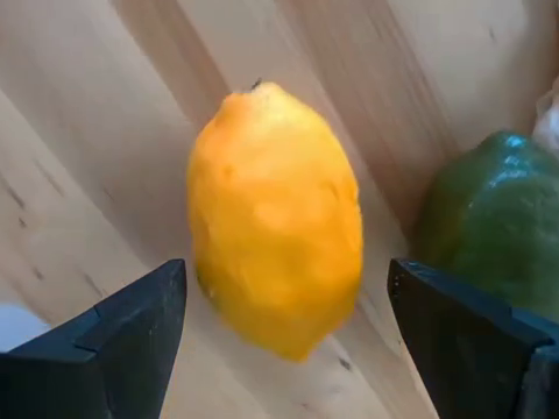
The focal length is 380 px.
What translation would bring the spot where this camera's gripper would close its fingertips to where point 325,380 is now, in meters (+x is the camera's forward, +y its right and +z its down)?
(0.052, 0.015, 0.054)

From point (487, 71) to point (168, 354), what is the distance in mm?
138

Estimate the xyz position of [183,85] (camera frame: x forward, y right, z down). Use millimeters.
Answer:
(122, -32, -41)

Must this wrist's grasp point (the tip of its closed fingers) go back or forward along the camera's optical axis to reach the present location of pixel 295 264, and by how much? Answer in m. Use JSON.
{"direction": "back", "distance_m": 0.019}

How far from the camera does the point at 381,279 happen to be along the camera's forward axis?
15.2 cm

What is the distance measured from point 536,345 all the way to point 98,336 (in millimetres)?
71

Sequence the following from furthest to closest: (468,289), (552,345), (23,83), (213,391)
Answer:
(213,391), (23,83), (468,289), (552,345)

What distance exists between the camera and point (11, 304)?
131 mm

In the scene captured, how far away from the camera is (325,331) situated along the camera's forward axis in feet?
0.330

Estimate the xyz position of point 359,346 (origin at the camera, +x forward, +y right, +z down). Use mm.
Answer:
(159, 33, 57)

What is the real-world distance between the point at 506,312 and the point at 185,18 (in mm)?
117

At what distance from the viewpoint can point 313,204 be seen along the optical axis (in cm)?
9.0

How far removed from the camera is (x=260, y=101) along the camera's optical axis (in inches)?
3.64

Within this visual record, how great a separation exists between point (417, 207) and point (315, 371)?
7.9 centimetres

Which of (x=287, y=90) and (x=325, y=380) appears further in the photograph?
(x=325, y=380)

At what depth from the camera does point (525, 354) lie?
0.062m

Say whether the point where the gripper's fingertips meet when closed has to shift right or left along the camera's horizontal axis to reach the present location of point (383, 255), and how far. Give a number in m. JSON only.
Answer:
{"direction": "right", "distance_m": 0.036}

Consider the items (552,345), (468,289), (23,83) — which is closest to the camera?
(552,345)

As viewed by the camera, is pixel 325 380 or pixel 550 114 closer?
pixel 550 114

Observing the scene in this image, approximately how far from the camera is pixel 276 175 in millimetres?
88

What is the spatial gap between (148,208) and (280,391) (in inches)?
3.72

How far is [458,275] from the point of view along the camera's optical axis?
113 mm

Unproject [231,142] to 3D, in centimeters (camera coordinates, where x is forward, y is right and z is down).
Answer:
(9.0, -1.2, -1.6)

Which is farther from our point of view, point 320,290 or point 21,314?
point 21,314

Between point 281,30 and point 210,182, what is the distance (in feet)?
0.206

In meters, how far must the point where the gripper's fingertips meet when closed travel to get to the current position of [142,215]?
0.060

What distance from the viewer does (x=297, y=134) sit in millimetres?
91
